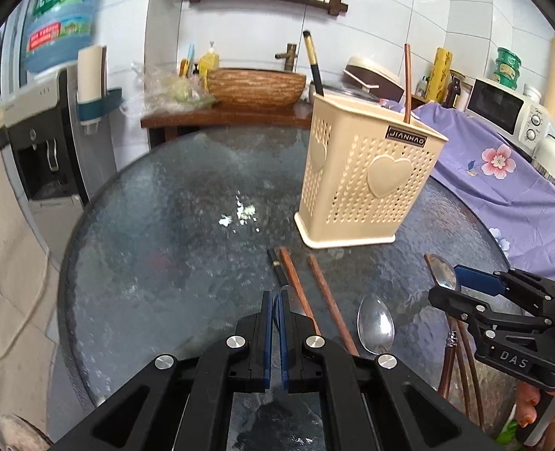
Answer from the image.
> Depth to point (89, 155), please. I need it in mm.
Around 553 mm
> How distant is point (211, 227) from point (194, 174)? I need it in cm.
Around 13.9 cm
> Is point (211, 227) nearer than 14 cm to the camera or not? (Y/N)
N
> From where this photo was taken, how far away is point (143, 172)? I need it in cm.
Around 34.9 cm
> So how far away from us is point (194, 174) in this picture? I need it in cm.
Around 35.8 cm
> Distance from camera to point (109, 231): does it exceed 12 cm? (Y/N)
Y
